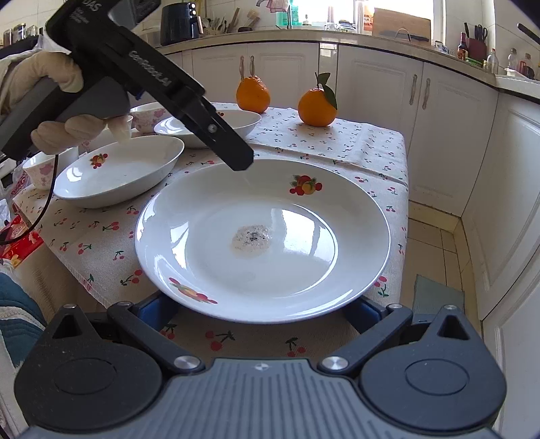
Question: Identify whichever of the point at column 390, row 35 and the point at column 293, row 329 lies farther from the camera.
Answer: the point at column 390, row 35

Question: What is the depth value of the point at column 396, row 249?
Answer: about 19.2 centimeters

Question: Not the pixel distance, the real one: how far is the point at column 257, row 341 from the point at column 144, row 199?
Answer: about 19.3 centimeters

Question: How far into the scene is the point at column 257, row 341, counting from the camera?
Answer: about 13.1 centimeters

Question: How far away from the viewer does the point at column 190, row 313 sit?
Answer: about 14.3 centimeters

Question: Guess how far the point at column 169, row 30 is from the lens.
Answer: about 109.9 centimeters

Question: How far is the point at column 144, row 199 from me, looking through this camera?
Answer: about 24.5 centimeters

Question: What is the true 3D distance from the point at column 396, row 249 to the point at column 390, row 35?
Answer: about 146.8 centimeters

